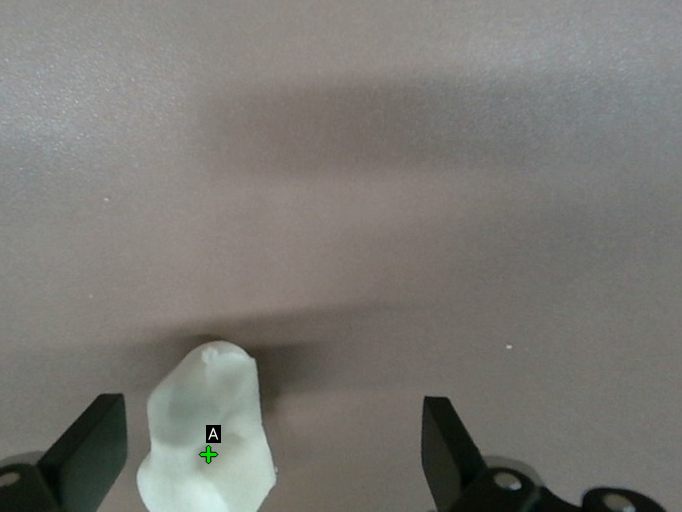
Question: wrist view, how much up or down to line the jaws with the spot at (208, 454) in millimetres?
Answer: down by 7 millimetres

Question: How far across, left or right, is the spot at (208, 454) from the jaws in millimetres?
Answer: left by 21 millimetres

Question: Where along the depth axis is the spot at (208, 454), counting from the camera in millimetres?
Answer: 160 millimetres

